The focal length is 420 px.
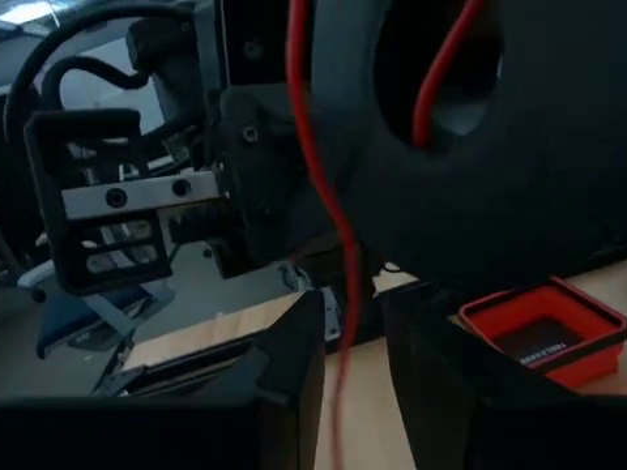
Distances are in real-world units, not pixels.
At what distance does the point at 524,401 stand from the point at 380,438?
38.4 cm

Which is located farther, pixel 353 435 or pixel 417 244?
pixel 353 435

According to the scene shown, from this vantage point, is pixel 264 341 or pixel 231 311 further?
pixel 231 311

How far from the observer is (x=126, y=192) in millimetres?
132

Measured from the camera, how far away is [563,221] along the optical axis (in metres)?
0.050

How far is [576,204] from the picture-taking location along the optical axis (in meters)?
0.048

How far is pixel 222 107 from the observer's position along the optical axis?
136 mm

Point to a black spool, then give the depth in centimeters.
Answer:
(540, 144), 4.9 centimeters

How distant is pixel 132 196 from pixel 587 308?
42.6 centimetres

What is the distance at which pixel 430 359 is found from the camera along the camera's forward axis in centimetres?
7.4

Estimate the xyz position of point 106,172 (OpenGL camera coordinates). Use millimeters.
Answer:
(-67, 20, -138)

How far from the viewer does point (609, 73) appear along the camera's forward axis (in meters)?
0.042

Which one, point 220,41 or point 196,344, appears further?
point 196,344

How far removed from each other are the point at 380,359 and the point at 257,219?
40.3cm

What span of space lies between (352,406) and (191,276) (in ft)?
9.080

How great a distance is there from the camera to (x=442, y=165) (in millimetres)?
61

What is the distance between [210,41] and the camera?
0.565 ft

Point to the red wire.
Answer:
[352, 299]

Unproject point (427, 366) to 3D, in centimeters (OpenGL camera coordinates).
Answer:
(2.0, -2.4, -7.5)
